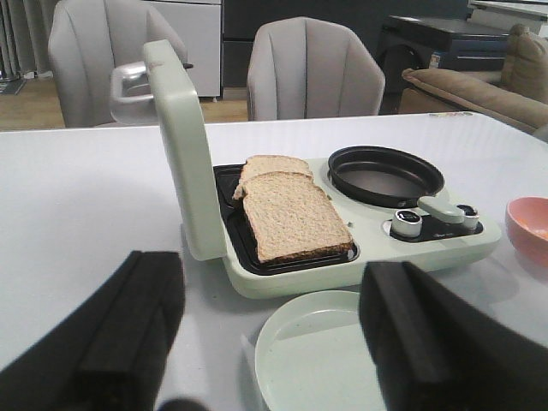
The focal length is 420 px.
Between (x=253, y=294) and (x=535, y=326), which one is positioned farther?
(x=535, y=326)

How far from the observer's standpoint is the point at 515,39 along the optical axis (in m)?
1.86

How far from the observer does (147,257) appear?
10.7 centimetres

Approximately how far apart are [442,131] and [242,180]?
640 mm

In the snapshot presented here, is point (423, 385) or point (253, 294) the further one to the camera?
point (253, 294)

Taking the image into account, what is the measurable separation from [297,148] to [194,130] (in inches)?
21.46

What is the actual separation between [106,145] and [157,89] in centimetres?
50.8

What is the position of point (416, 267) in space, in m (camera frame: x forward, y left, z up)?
(0.102, -0.034, -0.020)

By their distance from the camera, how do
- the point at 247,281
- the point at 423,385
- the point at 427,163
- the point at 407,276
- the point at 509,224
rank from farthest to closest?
the point at 427,163 > the point at 509,224 > the point at 247,281 > the point at 407,276 > the point at 423,385

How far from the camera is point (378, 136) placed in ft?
3.11

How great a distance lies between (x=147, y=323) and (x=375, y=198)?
0.49 metres

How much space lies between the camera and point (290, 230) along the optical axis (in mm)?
464

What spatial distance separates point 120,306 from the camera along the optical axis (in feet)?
0.28

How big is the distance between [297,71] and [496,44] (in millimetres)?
1234

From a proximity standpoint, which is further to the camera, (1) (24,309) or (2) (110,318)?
(1) (24,309)

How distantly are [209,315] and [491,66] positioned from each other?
218.8 centimetres

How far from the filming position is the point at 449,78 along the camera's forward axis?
179.8 cm

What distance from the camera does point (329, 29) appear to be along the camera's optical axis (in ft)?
4.75

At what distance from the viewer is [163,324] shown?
0.304 feet

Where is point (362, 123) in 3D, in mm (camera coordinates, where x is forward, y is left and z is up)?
(1013, -212, 151)

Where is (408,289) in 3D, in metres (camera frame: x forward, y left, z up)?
(0.097, -0.031, -0.024)

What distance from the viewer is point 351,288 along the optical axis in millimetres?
487

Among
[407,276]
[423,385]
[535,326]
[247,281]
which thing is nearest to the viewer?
[423,385]
